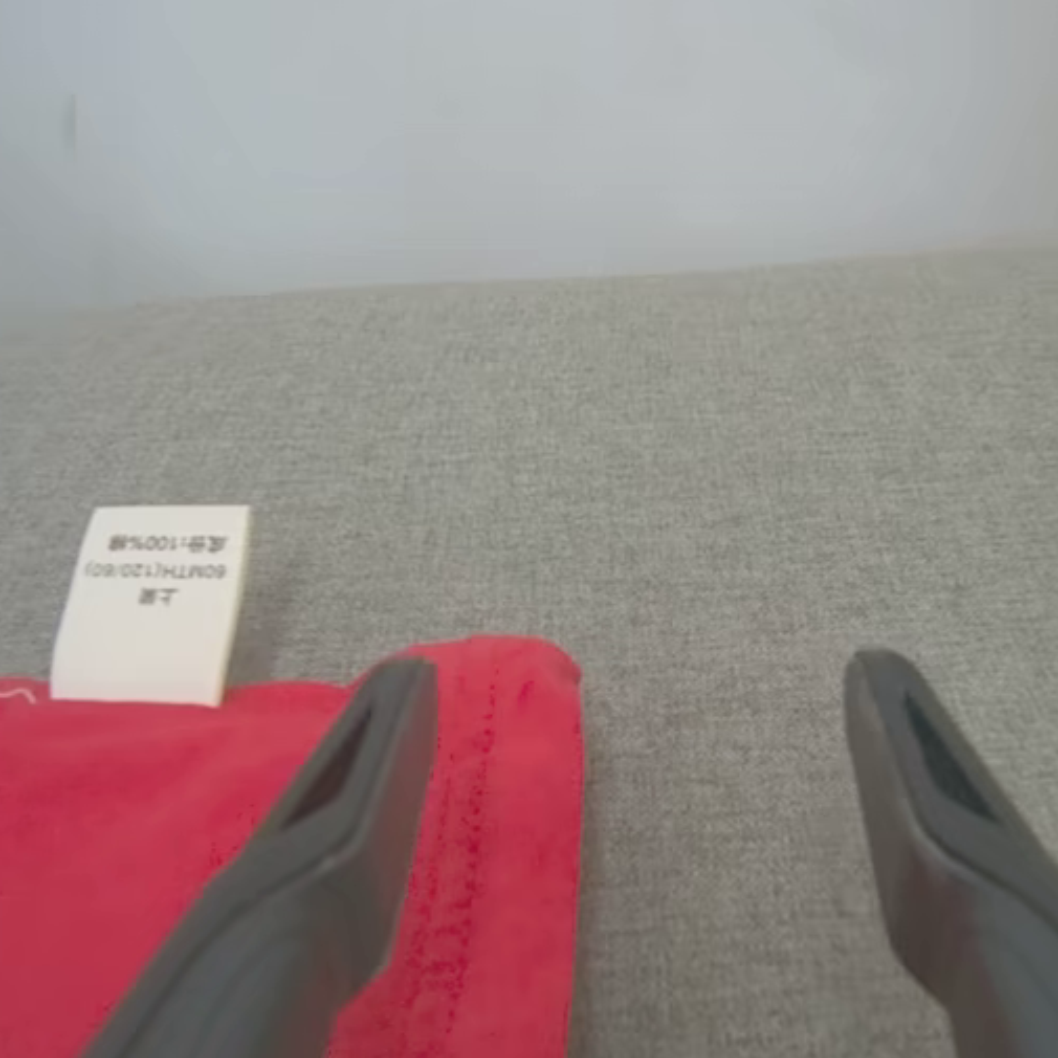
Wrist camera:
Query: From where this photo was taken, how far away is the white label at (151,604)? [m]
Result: 0.158
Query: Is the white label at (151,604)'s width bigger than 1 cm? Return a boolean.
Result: true
